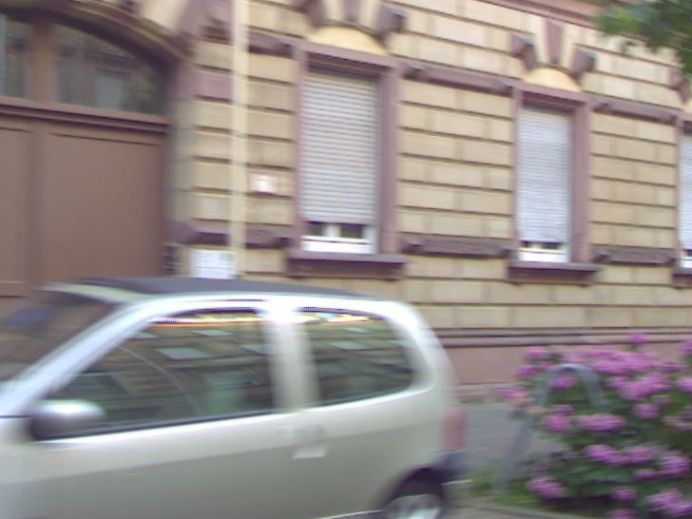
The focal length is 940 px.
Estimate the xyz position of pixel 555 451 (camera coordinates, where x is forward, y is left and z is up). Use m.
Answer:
(7.08, -1.46, -1.32)

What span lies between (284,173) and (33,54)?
283cm

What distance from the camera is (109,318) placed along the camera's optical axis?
387cm

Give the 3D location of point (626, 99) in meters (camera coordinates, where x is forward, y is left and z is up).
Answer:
(13.60, -3.72, 2.09)

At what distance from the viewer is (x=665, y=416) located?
261 inches

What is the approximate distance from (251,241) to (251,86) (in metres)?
1.51

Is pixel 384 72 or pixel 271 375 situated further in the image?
pixel 384 72

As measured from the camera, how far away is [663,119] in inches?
554

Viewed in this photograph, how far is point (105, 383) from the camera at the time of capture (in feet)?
16.2

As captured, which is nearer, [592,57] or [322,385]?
[322,385]

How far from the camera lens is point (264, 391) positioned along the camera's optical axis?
4.23m

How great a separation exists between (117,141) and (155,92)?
83cm

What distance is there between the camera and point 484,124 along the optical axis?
11.7m

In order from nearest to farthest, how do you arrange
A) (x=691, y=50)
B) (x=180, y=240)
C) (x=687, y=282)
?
(x=691, y=50)
(x=180, y=240)
(x=687, y=282)

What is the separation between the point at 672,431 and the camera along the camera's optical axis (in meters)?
6.63

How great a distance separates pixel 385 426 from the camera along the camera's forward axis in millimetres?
4574

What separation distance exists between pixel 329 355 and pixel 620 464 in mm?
3128

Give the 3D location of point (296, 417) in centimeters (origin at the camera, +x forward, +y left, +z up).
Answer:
(425, 24, -69)

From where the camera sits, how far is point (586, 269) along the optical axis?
1299cm

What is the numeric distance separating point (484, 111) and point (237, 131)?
144 inches

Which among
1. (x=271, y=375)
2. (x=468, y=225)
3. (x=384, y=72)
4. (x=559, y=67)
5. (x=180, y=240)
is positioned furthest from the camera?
(x=559, y=67)

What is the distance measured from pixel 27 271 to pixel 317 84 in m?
3.85

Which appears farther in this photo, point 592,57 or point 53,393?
point 592,57
